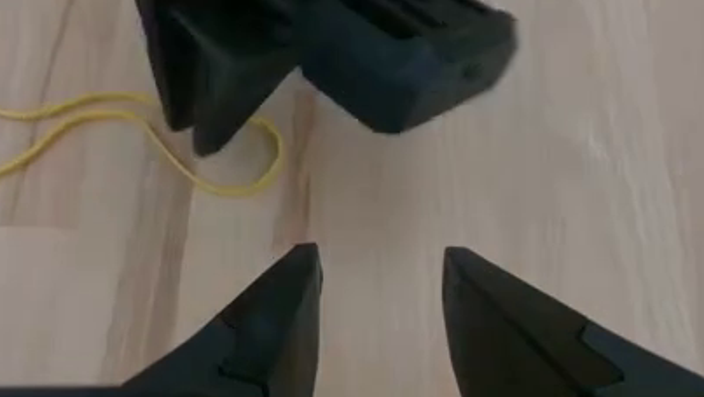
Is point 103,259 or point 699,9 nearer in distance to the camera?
point 103,259

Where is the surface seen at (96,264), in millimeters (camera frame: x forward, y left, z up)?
(216, 98, -25)

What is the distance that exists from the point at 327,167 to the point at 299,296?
0.146 meters

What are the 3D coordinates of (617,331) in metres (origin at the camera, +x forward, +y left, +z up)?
(0.205, -0.094, -0.047)

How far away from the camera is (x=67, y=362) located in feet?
0.672

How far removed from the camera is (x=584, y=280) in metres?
0.211

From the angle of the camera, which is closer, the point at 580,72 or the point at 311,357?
the point at 311,357

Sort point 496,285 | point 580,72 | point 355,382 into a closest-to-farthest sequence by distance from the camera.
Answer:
point 496,285, point 355,382, point 580,72

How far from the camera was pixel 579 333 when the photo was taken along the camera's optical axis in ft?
0.242

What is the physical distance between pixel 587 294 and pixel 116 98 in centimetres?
20.4

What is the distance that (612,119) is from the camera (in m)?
0.229

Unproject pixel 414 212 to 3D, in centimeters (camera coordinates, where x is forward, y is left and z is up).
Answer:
(22.0, -2.4, -0.5)

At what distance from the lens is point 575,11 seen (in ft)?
0.805

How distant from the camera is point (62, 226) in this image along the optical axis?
220 millimetres

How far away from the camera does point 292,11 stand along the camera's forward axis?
5.48 inches

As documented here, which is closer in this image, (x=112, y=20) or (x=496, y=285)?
(x=496, y=285)

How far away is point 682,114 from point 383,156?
122 mm

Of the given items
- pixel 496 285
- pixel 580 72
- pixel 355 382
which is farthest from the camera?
pixel 580 72

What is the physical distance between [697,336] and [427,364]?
9.6 centimetres

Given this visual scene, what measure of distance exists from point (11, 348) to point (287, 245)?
10.8 cm

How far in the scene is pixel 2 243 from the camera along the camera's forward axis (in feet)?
0.717

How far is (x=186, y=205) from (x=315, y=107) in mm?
66

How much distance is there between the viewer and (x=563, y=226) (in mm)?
217
